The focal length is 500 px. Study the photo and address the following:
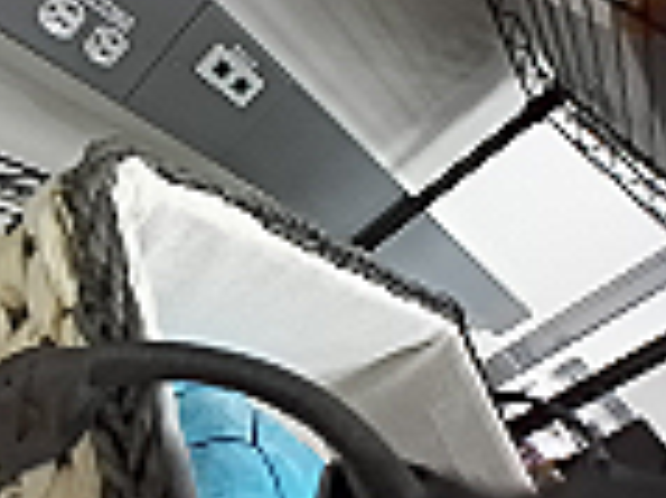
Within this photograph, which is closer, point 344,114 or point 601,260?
point 344,114

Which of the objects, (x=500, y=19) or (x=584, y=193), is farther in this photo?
(x=584, y=193)

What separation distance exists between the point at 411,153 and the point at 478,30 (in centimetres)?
18.5

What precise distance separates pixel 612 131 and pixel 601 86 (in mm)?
76

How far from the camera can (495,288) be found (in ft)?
3.97

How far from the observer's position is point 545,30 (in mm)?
556

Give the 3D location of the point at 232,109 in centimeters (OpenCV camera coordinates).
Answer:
(-10.2, -14.1, 50.1)

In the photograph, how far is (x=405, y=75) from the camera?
646 millimetres

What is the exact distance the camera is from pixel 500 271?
3.946 feet

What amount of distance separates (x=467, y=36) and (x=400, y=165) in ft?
0.64

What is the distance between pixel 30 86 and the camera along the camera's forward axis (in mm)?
433

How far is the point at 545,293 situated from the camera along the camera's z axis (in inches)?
57.06

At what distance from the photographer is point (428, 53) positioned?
63.6 cm

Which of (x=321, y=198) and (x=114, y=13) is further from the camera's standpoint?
(x=321, y=198)

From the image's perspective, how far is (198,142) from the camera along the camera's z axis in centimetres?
52.0

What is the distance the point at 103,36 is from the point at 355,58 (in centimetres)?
29.3

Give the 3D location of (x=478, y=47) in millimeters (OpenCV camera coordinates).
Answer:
(181, -254, 668)
